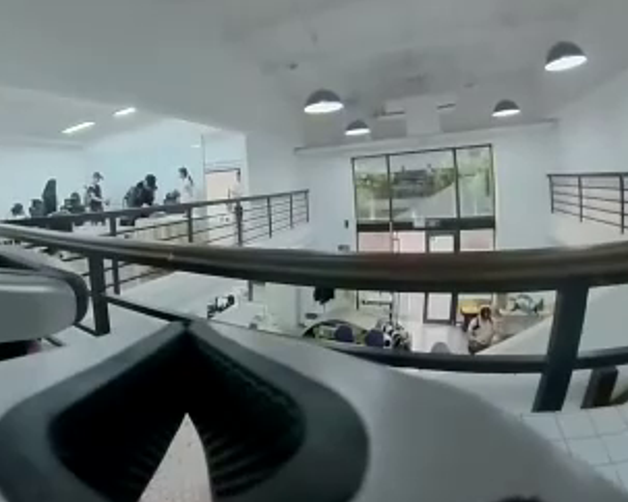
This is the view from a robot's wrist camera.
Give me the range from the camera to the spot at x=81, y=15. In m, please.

About 1.73 metres

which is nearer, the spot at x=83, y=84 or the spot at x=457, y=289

The spot at x=457, y=289

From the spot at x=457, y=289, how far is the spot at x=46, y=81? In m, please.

About 3.07 metres

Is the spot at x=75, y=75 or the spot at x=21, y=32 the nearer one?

The spot at x=21, y=32

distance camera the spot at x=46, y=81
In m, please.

About 1.72 metres

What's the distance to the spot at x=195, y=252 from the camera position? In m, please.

About 0.83 metres

